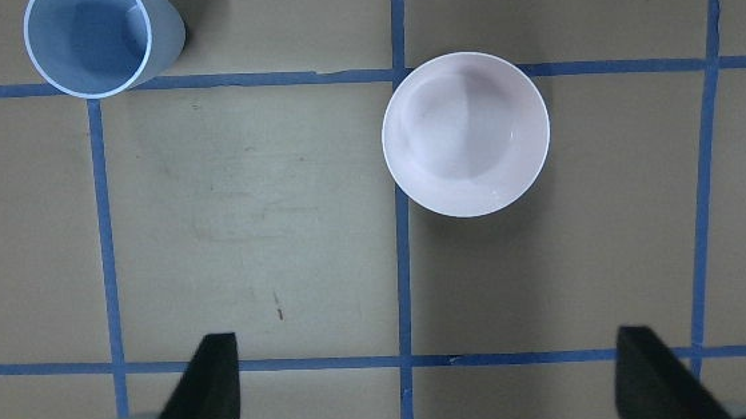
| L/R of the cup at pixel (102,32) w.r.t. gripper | left |
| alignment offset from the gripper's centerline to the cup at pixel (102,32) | left by 0.214 m, up by 0.088 m |
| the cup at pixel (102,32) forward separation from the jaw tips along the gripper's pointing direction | 0.303 m |
